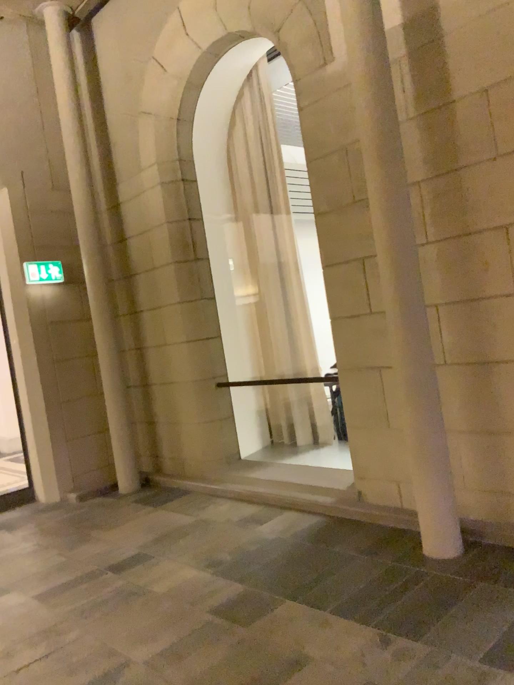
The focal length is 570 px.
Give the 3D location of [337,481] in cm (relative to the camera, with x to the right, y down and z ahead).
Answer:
(64, 116, 450)

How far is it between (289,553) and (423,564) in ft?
2.66

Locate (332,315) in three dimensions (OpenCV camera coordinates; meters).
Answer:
(0.57, -0.14, 4.27)

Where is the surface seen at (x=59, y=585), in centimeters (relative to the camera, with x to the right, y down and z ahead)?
(-121, 154, 351)

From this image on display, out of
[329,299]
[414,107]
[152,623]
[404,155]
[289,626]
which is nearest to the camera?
[289,626]

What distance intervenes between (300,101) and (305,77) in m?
0.17

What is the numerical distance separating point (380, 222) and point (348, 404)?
5.11ft

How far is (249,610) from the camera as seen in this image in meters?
2.87

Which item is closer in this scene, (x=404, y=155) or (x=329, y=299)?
(x=404, y=155)

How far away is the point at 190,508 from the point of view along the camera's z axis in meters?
4.64

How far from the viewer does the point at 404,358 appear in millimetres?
3049

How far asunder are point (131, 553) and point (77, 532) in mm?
790

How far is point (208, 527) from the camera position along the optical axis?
416 cm

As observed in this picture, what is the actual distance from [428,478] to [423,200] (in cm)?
168

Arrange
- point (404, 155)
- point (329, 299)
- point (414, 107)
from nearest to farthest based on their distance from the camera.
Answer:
point (404, 155) → point (414, 107) → point (329, 299)

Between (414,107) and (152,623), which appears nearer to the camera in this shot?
(152,623)

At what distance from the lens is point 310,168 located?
4.18 m

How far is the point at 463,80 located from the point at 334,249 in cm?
134

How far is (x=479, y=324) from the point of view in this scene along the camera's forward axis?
3.42 m

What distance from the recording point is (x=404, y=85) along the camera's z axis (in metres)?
3.54

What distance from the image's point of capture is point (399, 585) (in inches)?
113

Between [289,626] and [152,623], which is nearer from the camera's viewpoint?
[289,626]

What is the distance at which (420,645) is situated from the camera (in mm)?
2361
